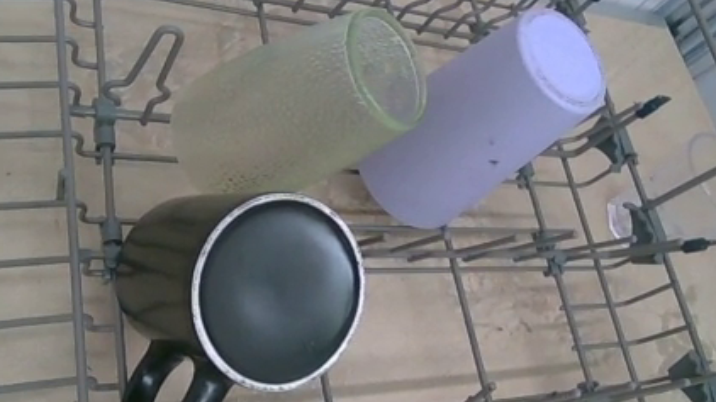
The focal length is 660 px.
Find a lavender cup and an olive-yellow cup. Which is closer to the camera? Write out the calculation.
Lavender cup: at (481, 119), depth ≈ 34.1 cm
Olive-yellow cup: at (302, 102), depth ≈ 29.5 cm
Comparison: 29.5 < 34.1
Closer: olive-yellow cup
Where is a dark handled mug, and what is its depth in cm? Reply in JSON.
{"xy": [250, 294], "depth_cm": 25.9}
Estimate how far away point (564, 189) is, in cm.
56.2
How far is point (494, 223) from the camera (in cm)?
50.8
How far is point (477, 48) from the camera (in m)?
0.344
